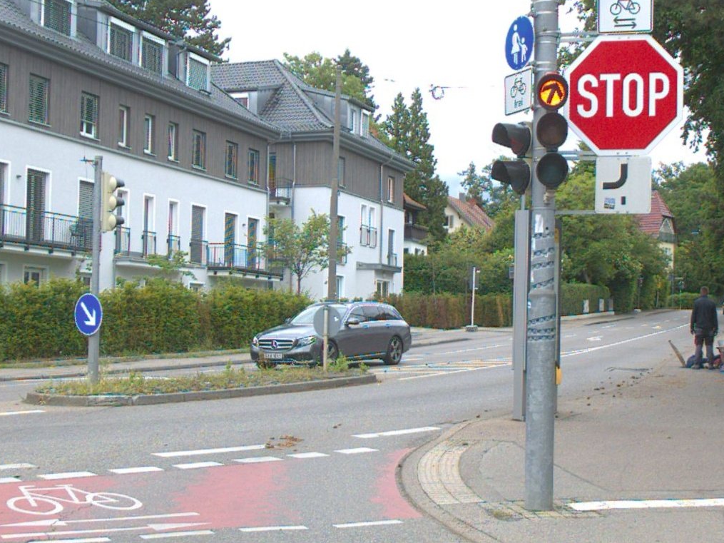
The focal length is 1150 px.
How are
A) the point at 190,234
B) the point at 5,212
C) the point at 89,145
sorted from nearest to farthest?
the point at 5,212 → the point at 89,145 → the point at 190,234

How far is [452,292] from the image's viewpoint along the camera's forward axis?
68.6 m

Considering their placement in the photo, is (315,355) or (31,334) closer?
(315,355)

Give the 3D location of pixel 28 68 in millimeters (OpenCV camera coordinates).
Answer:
(-10917, -6332, 37823)

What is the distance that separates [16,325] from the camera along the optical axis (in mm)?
29219

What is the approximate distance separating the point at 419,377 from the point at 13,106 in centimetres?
1955

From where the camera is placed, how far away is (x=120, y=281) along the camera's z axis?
121ft

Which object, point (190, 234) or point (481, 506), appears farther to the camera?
point (190, 234)

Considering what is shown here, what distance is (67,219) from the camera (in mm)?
39623

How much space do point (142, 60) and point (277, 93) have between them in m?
18.7

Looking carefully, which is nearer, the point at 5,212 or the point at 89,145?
the point at 5,212

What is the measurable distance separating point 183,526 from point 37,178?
3230 centimetres

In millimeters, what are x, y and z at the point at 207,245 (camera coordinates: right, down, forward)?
(-6540, -1041, 48732)

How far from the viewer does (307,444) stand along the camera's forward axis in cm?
1276

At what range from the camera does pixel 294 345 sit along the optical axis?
25281 mm

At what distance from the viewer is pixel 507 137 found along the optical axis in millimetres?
9155

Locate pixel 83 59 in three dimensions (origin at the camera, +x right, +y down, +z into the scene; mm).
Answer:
(-9607, -6950, 39761)

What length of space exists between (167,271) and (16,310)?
10.7 m

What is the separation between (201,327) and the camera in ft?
115

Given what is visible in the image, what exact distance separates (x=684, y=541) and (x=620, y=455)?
4.20 m

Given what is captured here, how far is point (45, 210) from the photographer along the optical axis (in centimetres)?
3880

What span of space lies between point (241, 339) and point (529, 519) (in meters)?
28.8

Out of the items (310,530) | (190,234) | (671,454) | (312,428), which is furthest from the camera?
(190,234)
